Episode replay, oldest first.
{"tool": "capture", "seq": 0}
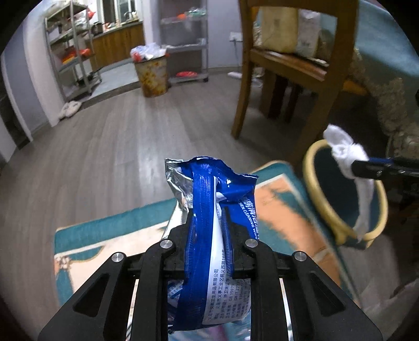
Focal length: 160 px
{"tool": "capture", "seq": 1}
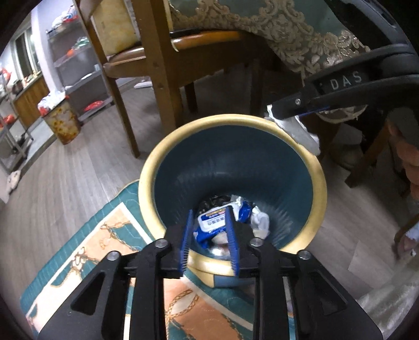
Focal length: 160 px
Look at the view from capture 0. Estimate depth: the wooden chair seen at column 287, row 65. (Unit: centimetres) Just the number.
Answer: 30.7
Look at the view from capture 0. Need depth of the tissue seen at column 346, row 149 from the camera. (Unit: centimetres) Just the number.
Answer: 14.1
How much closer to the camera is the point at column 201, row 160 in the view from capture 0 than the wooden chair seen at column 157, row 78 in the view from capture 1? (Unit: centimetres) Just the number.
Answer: 7.1
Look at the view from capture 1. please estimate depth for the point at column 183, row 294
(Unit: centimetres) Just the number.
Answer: 14.2
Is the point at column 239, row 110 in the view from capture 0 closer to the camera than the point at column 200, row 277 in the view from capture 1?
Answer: nope
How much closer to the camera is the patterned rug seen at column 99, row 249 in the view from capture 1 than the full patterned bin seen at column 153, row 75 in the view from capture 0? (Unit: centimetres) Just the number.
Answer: 71.2
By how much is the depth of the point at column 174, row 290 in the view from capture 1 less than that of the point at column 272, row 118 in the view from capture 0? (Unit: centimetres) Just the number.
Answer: 68.8
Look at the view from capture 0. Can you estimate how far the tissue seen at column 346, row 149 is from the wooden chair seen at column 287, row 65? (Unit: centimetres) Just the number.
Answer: 29.7
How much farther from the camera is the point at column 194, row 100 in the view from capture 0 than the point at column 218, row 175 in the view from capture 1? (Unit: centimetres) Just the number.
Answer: 57.6
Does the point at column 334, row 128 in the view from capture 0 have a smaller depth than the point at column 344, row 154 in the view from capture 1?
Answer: yep
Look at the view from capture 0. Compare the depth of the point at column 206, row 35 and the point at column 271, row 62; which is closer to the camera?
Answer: point at column 271, row 62
